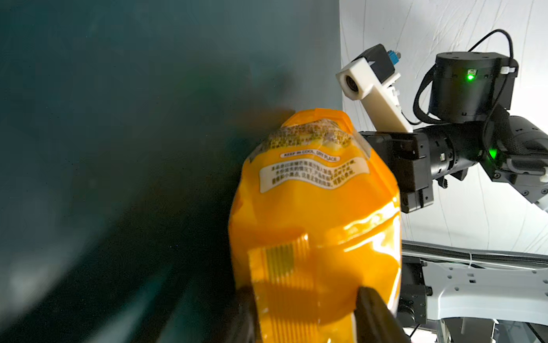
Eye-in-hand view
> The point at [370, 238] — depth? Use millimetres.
85 mm
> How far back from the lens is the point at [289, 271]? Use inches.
3.3 in
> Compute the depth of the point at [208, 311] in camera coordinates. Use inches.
4.6 in
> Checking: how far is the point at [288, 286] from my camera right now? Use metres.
0.085 m
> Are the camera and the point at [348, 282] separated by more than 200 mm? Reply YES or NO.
NO
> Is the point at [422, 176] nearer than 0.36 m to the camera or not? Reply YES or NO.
YES
